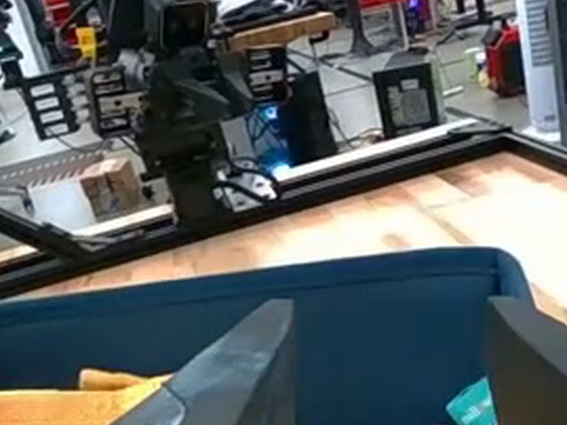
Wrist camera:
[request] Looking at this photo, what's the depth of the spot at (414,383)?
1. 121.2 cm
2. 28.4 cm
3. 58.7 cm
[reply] 2. 28.4 cm
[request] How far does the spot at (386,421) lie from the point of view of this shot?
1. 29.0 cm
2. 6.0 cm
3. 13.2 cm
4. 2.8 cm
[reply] 1. 29.0 cm
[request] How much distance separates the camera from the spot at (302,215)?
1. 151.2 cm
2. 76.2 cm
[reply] 2. 76.2 cm
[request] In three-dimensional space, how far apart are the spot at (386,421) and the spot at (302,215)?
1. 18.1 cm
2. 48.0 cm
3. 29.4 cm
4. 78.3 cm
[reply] 2. 48.0 cm
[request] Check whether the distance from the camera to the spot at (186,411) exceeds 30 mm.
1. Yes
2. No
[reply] 1. Yes
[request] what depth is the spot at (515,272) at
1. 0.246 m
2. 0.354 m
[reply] 1. 0.246 m
